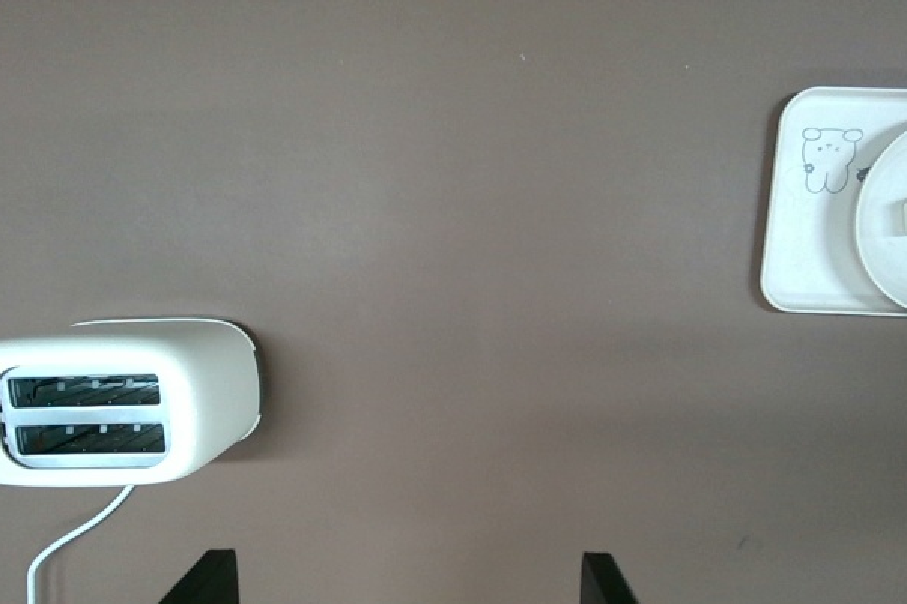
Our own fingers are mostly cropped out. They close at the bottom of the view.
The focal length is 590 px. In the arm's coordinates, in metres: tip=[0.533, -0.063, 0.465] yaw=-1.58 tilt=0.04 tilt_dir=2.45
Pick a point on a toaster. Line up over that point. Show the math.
Toaster: at (103, 409)
Going straight down, the gripper lands at: (447, 372)
Offset right in the image ~ -0.294 m
Offset up in the image ~ -0.010 m
Image right, in the arm's axes = (cos(yaw), sin(yaw)) = (cos(-1.58), sin(-1.58)) = (-0.009, -1.000)
Image up, in the arm's axes = (-sin(yaw), cos(yaw)) = (1.000, -0.009)
Move = offset right * image right + offset up * image up = -0.294 * (-0.009, -1.000) + (-0.010) * (1.000, -0.009) = (-0.007, 0.294) m
New position = tip + move = (0.533, -0.063) + (-0.007, 0.294) = (0.526, 0.231) m
Length of the move = sqrt((-0.007)**2 + 0.294**2) = 0.294 m
Lined up before moving (within 0.02 m)? 0.294 >= 0.02, so no
